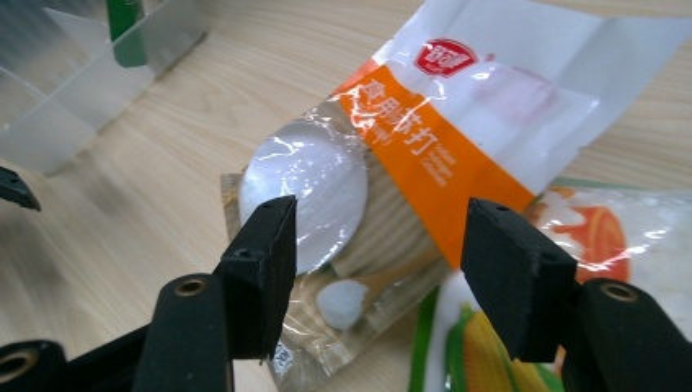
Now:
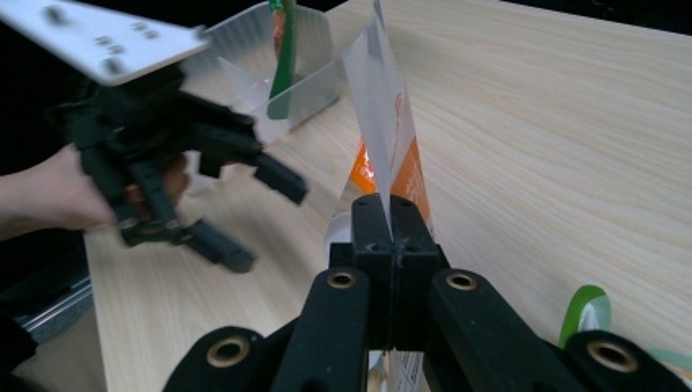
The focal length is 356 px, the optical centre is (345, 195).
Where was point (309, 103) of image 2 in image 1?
[169, 43]
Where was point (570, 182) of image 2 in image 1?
hidden
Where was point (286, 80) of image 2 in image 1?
[128, 17]
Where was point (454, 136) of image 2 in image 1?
[331, 43]
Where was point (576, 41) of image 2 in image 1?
out of view
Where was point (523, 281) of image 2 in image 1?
hidden
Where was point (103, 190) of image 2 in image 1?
out of view
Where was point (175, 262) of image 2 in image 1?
[42, 251]
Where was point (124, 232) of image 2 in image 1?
moved
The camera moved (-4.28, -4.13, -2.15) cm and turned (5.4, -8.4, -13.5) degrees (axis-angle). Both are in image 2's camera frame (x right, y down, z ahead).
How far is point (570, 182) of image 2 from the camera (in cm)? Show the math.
Match in image 1: hidden, so can't triangulate
Depth: about 27.4 cm
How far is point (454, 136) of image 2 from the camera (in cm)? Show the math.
Match in image 1: (331, 43)
Lens distortion: small
With the camera's turn undone = (331, 43) rotated by (-5.4, 8.4, 13.5) degrees = (414, 86)
Disparity in y = 86 - 136 = -50 px
Pixels from centre = 86 - 195 = -109 px
Depth = (focal length * move down - pixels from centre * move ahead) / disparity = (356 * (-4.13) - (-109) * (-2.15)) / (-50) = (-1470.28 - 234.35) / (-50) = -1704.63 / (-50) = 34.1 cm
